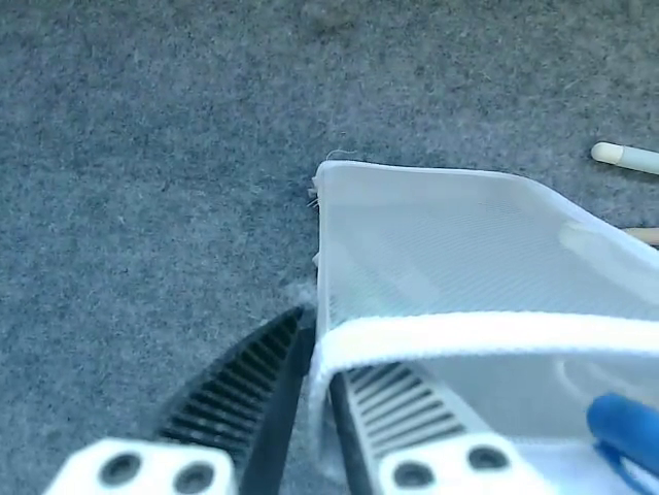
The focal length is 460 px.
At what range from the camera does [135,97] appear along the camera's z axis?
1.056 feet

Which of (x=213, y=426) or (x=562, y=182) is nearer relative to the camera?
(x=213, y=426)

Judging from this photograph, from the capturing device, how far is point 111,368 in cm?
29.6

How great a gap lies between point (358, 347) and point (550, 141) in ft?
0.867

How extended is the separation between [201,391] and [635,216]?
0.301m

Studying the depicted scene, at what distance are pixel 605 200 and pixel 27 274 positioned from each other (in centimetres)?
37.7

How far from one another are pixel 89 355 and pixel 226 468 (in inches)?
10.47

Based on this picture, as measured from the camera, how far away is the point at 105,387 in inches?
11.58

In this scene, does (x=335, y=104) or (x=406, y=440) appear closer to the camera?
(x=406, y=440)

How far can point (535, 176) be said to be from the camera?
11.84 inches

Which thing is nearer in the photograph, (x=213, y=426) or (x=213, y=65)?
(x=213, y=426)

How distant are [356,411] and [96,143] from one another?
300 mm

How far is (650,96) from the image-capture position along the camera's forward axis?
0.306 meters

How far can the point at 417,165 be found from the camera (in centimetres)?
30.5

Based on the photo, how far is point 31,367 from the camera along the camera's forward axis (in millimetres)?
298

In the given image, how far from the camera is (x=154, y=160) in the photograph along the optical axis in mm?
314

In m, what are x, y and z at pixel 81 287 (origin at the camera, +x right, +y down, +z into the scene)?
(-0.160, 0.023, 0.304)

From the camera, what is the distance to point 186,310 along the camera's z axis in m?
0.299

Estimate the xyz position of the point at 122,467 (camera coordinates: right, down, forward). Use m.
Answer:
(-0.031, 0.033, 0.071)

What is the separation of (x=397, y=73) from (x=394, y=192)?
8.6 centimetres

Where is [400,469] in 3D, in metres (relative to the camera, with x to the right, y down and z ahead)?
(0.011, 0.033, 0.072)
